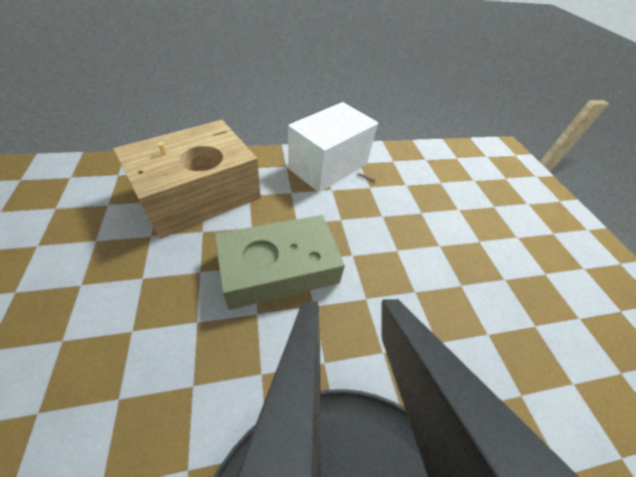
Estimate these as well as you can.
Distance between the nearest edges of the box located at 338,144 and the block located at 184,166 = 6.3 cm
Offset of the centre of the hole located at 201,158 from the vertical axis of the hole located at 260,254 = 13.1 cm
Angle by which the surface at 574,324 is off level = 0°
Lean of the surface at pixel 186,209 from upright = 0°
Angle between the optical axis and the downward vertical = 39°
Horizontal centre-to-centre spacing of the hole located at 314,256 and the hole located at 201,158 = 16.7 cm
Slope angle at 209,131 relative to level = 1°
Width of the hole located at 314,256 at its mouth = 1.2 cm
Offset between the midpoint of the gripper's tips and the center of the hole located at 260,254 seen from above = 13.4 cm
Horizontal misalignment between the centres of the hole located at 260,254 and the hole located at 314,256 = 5.3 cm
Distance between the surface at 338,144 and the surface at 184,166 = 18.3 cm
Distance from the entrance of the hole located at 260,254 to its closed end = 0.7 cm
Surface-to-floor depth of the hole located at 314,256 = 0.4 cm
